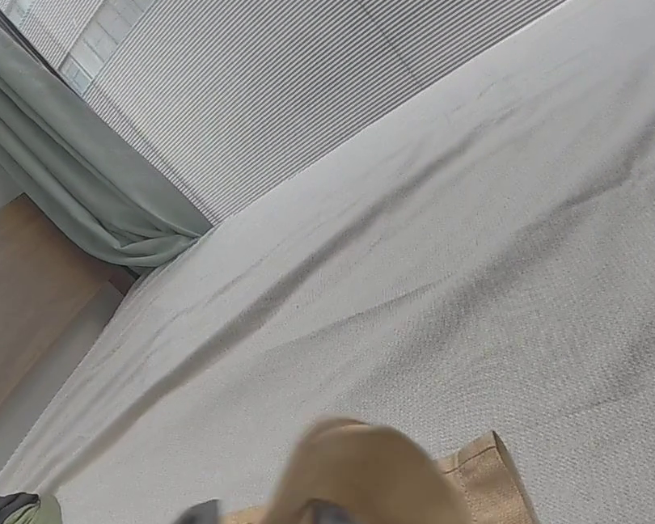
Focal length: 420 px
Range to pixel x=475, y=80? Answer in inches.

26.6in.

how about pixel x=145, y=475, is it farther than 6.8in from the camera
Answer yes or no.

Yes.

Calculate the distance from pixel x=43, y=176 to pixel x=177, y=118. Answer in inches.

16.9in.

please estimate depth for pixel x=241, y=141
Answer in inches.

44.4in.

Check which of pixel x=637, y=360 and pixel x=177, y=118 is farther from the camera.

Pixel x=177, y=118.

